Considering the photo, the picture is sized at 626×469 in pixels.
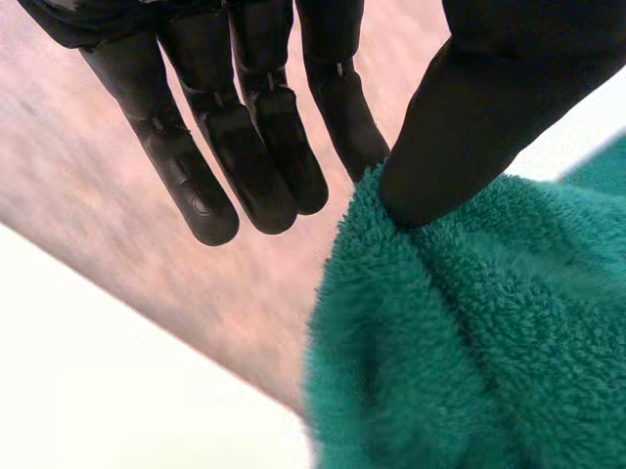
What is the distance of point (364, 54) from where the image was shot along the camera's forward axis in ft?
1.538

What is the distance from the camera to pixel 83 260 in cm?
44.4

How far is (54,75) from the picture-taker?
0.427 meters

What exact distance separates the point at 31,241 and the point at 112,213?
9.6cm

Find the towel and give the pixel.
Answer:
[470,332]

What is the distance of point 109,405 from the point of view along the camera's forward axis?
43.4cm

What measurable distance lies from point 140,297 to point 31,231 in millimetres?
142

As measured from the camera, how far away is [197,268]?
461 mm

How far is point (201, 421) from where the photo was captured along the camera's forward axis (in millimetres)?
437

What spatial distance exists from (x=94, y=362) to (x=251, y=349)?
178 mm

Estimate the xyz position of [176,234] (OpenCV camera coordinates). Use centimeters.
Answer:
(-16.3, -0.3, 45.5)

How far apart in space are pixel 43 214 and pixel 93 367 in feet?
0.606

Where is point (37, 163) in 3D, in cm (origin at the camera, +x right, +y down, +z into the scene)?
(-31.3, -8.4, 43.1)

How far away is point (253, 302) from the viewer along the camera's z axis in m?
0.471

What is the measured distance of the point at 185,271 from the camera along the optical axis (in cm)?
45.9
